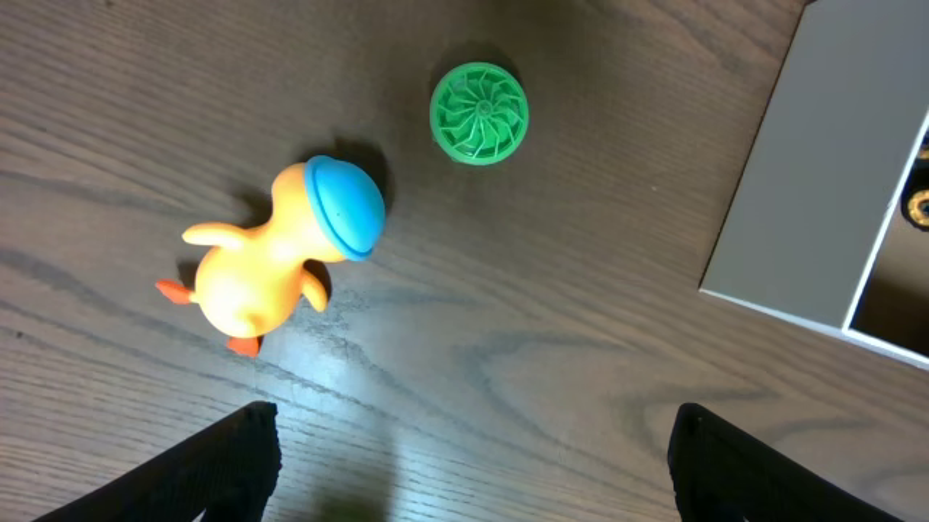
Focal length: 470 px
Q1. If the robot turned its wrist camera as little as possible so that the orange duck toy just slipped out of view, would it turn left or right?
A. right B. left
A1. A

Q2. Sliding the orange duck toy straight sideways out of the frame, which way is the longer trip, right or left?
A. left B. right
A2. B

